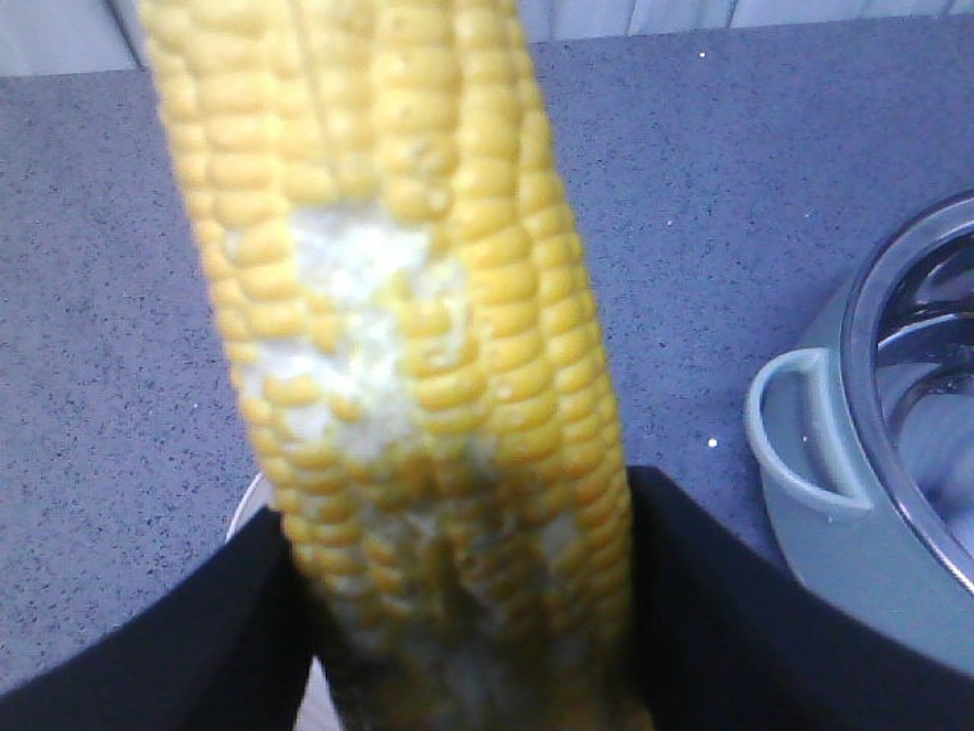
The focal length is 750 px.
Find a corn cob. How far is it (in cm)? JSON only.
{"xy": [390, 247], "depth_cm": 8.9}
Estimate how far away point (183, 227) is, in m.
0.534
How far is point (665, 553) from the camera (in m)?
0.099
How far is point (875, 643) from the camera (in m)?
0.071
